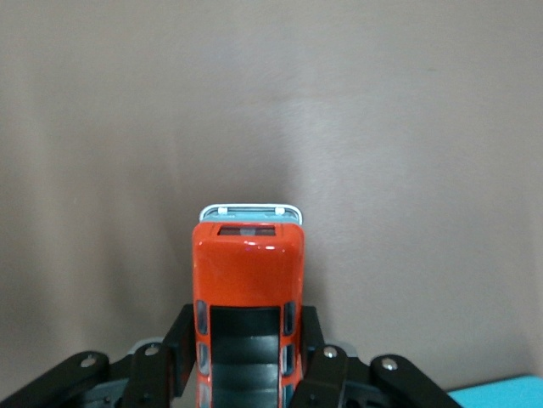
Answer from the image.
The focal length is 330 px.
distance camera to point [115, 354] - 18.2 cm
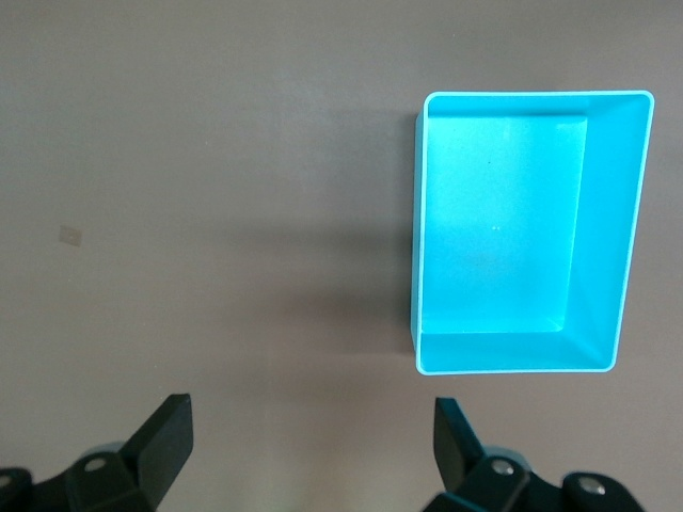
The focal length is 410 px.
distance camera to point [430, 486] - 64.1 cm
